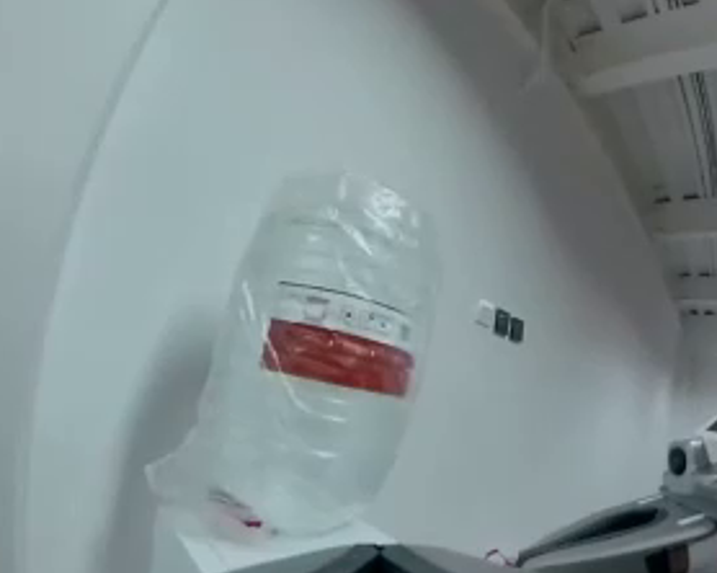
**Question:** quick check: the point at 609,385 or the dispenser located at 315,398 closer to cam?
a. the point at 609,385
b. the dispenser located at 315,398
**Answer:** b

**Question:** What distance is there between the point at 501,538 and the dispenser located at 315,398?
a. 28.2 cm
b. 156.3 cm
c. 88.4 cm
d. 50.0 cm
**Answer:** b

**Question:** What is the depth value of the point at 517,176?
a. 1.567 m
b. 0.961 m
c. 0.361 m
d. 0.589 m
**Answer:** a

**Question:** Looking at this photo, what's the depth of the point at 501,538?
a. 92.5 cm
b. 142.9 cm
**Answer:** b

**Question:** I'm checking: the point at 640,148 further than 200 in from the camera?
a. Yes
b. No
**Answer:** b

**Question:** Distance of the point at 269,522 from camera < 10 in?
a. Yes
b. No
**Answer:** b

